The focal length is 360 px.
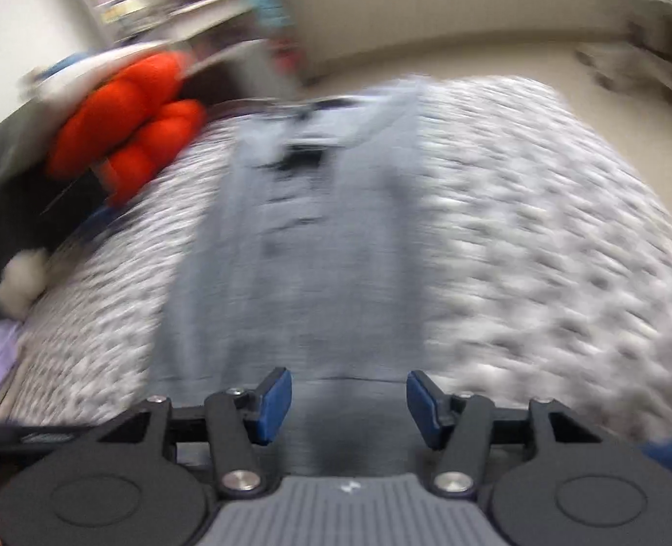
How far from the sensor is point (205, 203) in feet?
1.430

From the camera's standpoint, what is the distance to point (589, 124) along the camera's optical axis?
0.925m

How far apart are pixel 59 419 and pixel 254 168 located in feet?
1.215

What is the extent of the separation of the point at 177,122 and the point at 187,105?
0.078 metres

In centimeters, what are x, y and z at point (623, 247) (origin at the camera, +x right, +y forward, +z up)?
(19.3, 18.7, 2.0)

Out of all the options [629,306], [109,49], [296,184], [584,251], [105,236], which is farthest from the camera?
[109,49]

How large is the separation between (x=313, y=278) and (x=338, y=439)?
121 mm

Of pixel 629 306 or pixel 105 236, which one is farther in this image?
pixel 105 236

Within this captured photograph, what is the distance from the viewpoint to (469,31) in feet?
5.489

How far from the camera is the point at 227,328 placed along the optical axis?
26.2 centimetres

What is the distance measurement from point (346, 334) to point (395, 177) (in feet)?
0.495

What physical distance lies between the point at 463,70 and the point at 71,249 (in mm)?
1735

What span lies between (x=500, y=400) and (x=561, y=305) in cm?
7.0

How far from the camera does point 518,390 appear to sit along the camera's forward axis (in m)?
0.167

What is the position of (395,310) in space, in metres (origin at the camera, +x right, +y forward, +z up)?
(0.035, 0.214, -0.022)

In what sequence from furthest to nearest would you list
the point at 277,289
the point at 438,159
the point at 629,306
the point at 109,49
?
the point at 109,49, the point at 438,159, the point at 277,289, the point at 629,306

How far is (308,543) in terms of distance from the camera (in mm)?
41

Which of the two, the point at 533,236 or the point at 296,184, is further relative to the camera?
the point at 296,184

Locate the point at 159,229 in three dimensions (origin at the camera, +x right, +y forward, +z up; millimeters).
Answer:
(-232, 436, 59)

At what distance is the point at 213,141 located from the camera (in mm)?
643

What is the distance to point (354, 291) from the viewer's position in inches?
9.28

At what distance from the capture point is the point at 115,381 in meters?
0.282

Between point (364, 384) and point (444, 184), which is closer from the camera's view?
point (364, 384)
